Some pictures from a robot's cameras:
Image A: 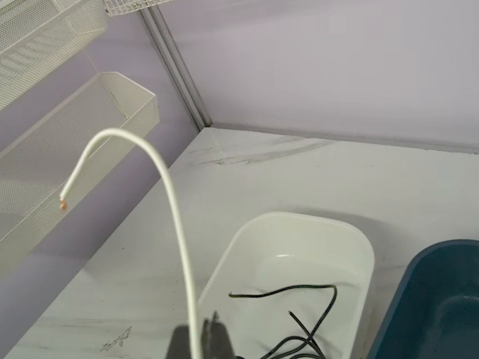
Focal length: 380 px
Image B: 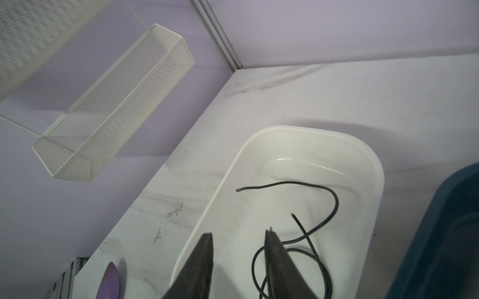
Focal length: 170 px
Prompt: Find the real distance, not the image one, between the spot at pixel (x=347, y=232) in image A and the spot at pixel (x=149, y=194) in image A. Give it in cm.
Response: 41.7 cm

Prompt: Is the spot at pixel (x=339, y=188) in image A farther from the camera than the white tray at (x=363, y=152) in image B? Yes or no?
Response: yes

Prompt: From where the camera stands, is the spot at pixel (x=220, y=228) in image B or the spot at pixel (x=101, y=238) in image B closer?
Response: the spot at pixel (x=220, y=228) in image B

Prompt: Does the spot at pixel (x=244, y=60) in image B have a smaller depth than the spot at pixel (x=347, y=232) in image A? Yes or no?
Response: no

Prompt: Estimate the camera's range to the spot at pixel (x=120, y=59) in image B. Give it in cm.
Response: 38.8 cm

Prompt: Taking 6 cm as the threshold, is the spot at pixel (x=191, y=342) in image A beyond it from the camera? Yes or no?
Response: yes

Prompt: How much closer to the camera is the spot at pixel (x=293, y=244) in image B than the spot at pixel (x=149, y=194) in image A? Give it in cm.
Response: 52.9 cm

